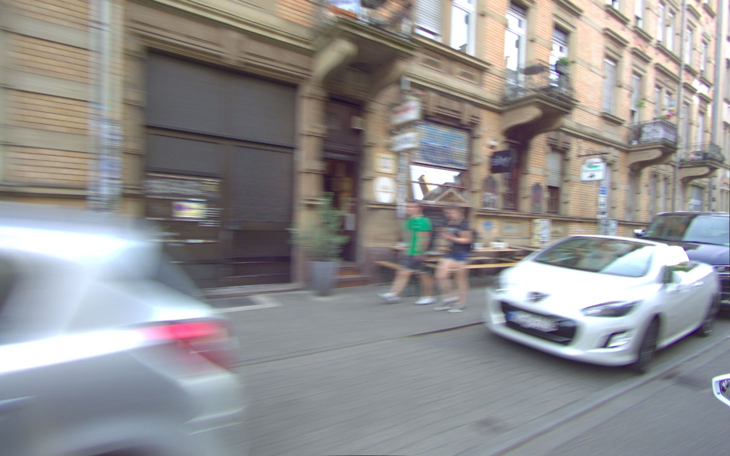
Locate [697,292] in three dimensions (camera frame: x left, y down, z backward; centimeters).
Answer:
(-457, 83, -519)

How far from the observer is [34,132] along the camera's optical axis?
4.81m

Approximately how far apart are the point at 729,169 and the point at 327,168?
1051 inches

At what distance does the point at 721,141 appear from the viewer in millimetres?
21651

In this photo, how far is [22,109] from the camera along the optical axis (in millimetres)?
4751

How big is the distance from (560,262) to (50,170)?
22.2 feet

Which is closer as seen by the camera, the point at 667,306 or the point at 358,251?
the point at 667,306

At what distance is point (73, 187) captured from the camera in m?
5.04

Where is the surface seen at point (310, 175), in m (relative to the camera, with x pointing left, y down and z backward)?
(1.08, -1.00, -7.07)

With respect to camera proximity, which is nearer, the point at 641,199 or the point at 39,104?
the point at 39,104

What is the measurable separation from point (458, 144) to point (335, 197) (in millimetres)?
3504

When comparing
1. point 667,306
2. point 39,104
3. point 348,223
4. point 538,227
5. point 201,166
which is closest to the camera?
point 667,306

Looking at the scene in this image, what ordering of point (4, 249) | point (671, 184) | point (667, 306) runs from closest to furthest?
point (4, 249) → point (667, 306) → point (671, 184)

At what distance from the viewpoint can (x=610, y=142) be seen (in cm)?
1385

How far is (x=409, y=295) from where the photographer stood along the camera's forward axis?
663cm

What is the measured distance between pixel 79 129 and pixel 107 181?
0.73m

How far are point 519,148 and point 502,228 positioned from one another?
2392 millimetres

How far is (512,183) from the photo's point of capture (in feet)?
36.8

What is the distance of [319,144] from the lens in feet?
24.3

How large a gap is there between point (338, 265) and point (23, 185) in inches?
190

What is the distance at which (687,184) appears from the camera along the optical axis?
1969cm

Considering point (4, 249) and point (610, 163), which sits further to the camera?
point (610, 163)

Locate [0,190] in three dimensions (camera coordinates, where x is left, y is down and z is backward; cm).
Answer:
(454, -48, -463)
